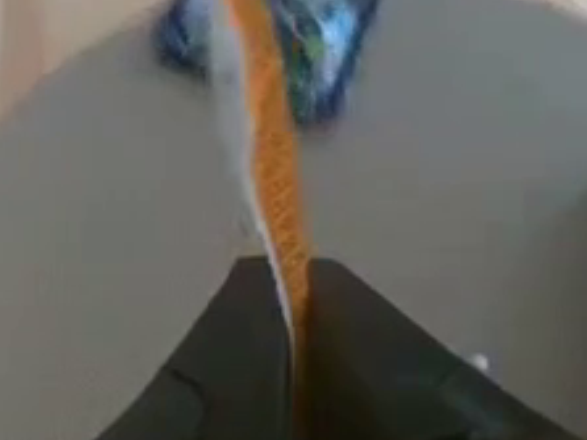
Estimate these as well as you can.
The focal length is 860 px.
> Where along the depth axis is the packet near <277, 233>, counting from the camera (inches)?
Around 4.0 inches.
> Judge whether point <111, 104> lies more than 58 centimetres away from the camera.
Nope.
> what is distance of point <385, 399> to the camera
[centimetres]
The camera is 7.2 centimetres from point <385, 399>.
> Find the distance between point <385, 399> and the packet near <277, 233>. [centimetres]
Estimated: 3.5 centimetres.
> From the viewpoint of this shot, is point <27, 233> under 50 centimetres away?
Yep.
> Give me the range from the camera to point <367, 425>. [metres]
0.071 metres from the camera.
